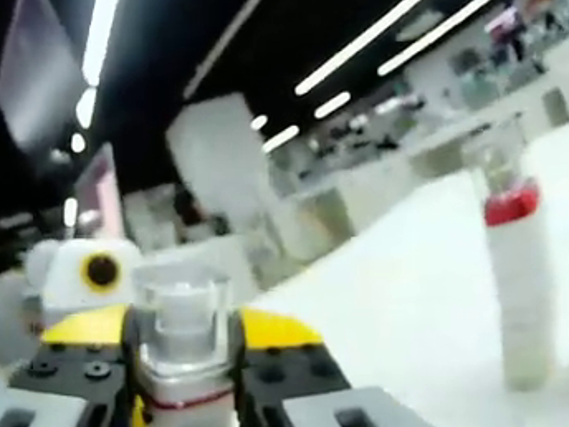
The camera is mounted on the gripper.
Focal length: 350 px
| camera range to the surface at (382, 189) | 2.9 meters |
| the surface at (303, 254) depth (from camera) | 3.7 meters |
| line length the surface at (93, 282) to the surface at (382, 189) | 2.9 meters |
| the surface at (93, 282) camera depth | 0.2 meters |
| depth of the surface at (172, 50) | 3.4 meters |
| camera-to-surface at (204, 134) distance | 4.8 meters |
